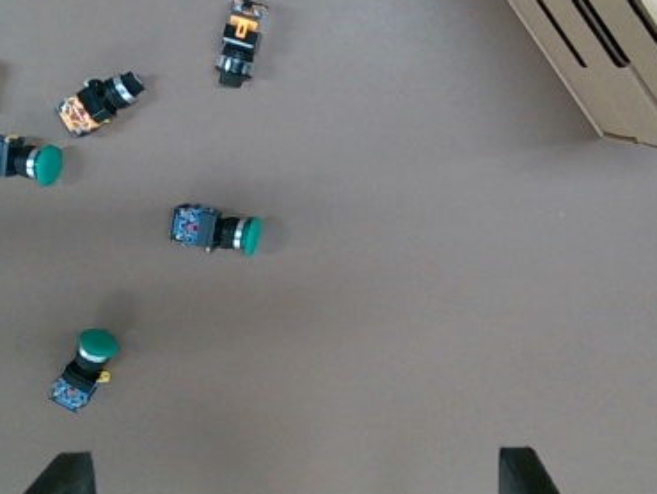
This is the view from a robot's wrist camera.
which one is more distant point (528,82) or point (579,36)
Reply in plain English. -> Point (528,82) sits farther back.
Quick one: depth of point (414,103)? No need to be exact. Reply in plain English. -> Depth: 64 centimetres.
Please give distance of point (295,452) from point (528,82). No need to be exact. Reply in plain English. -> roughly 44 centimetres
